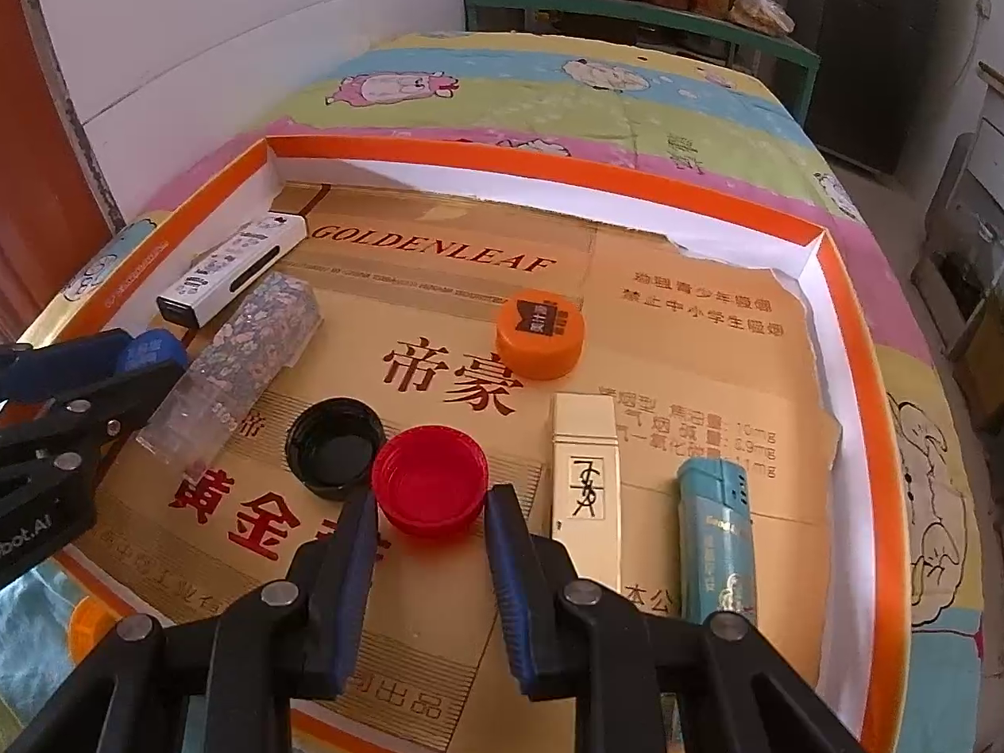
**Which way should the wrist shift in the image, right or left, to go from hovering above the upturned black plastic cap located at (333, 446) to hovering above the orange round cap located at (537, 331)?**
right

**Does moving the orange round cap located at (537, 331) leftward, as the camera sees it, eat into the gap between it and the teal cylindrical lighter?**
no

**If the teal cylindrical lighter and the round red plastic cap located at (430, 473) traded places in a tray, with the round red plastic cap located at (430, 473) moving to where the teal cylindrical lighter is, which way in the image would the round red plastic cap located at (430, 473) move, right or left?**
right

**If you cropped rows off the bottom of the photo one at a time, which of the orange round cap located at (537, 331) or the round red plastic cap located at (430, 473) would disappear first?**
the round red plastic cap

